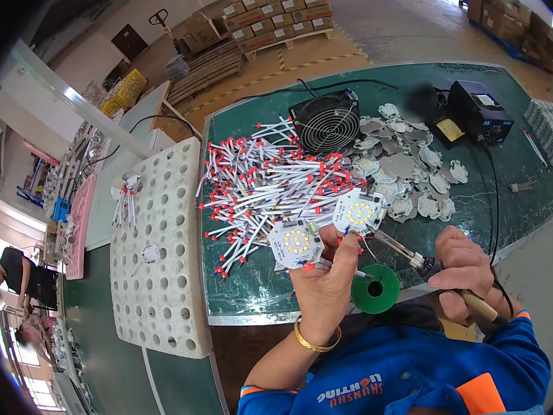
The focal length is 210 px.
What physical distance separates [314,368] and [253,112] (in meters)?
0.64

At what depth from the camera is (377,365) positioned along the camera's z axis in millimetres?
207

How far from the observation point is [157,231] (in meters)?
0.47

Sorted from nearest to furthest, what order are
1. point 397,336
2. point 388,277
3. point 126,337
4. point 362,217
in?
point 362,217
point 388,277
point 397,336
point 126,337

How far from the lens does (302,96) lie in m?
0.52

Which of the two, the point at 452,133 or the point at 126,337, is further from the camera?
the point at 126,337

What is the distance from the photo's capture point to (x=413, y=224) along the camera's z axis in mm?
315

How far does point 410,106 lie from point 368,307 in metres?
0.43

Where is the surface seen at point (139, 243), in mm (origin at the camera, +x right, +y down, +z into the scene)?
(-370, 92, 475)

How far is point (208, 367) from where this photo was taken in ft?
1.16

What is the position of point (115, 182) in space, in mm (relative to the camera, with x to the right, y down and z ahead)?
(-512, -81, 527)

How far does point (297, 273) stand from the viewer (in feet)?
0.66

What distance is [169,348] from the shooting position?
35.9 centimetres

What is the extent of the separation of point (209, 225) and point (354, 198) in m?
0.35

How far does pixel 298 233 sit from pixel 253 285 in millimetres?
236

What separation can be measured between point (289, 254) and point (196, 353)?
1.156 feet

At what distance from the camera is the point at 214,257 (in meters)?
0.43

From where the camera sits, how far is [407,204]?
321 mm

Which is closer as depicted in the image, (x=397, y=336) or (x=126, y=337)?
(x=397, y=336)

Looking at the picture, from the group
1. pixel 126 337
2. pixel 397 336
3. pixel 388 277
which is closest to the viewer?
pixel 388 277

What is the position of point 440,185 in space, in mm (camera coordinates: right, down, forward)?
(303, -43, 307)

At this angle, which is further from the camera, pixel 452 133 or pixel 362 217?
pixel 452 133

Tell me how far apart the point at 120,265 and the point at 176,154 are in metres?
0.37
